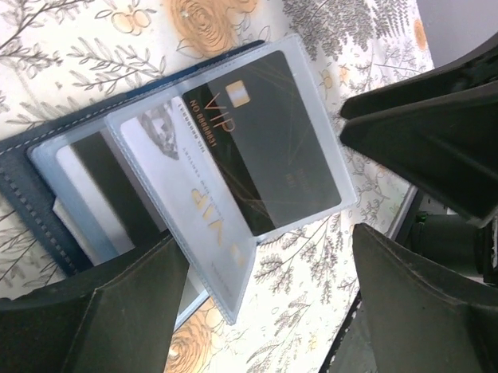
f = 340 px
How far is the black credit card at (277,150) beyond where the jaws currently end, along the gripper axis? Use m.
approx. 0.039 m
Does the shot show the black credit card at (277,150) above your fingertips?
yes
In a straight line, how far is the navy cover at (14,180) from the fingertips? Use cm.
approx. 9.7 cm
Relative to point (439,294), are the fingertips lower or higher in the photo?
higher
